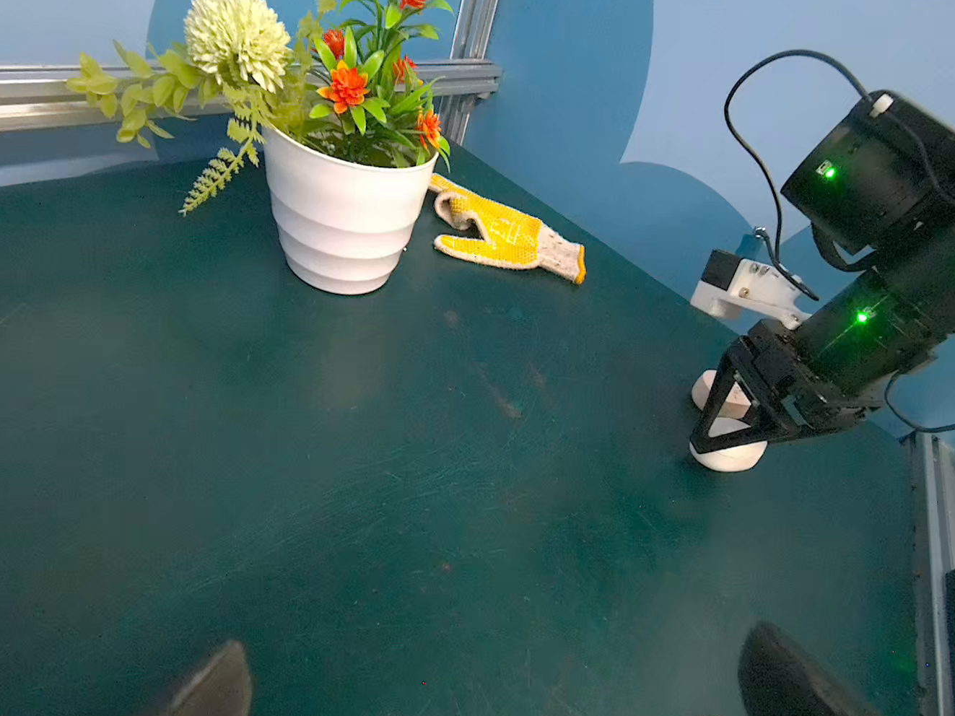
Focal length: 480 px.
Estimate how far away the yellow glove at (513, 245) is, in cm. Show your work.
Actual size: about 18.0 cm
Opposite edges: (435, 211), (584, 277)
Apparent size = sqrt((584 - 435)^2 + (277 - 211)^2) = 163 px
Depth = focal length * actual size / apparent size = 480 * 18.0 / 163 = 53.0 cm
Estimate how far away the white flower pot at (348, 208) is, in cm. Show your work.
Actual size: about 10.4 cm
Opposite edges: (271, 204), (411, 230)
Apparent size = sqrt((411 - 271)^2 + (230 - 204)^2) = 142 px
Depth = focal length * actual size / apparent size = 480 * 10.4 / 142 = 35.2 cm
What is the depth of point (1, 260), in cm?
33.1
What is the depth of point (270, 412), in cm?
31.8
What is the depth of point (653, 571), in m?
0.33
